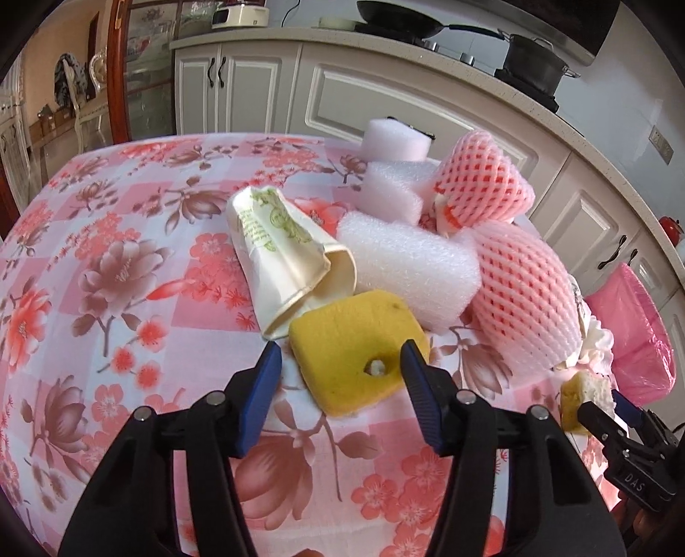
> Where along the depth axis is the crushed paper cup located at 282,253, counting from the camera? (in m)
0.153 meters
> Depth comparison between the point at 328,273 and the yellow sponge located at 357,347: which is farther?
the point at 328,273
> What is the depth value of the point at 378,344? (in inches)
4.9 inches
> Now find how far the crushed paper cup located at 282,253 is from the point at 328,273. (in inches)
1.2 inches
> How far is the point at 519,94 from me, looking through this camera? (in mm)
343 millimeters
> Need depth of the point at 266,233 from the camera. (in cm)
15.5 centimeters
